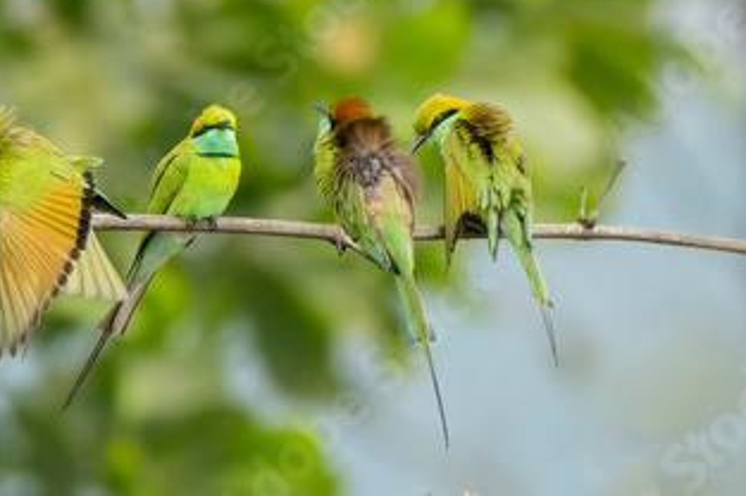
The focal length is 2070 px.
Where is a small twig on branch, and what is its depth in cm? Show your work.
Location: (601, 199)
Opposite edges: (582, 225), (623, 160)
Size in the image = sqrt((623 - 582)**2 + (225 - 160)**2) = 77 px
True size ~ 4.0 cm
Distance from the camera = focal length * true size / size in the image = 2070 * 4.0 / 77 = 107.5 cm
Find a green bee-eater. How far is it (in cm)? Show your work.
Location: (375, 201)
Opposite edges: (339, 98), (446, 444)
Size in the image = sqrt((446 - 339)**2 + (444 - 98)**2) = 362 px
True size ~ 19.4 cm
Distance from the camera = focal length * true size / size in the image = 2070 * 19.4 / 362 = 110.9 cm
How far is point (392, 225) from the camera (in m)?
1.079
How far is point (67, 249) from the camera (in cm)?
95.5
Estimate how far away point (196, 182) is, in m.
1.193
